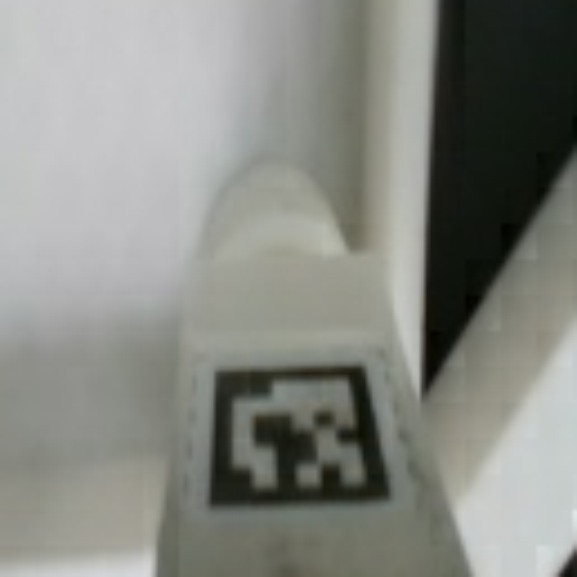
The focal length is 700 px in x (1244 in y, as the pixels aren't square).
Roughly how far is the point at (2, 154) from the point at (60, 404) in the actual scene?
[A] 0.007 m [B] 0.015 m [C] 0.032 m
[C] 0.032 m
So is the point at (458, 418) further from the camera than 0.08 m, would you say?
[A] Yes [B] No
[A] Yes
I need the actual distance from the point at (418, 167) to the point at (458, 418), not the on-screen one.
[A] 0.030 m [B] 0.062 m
[A] 0.030 m
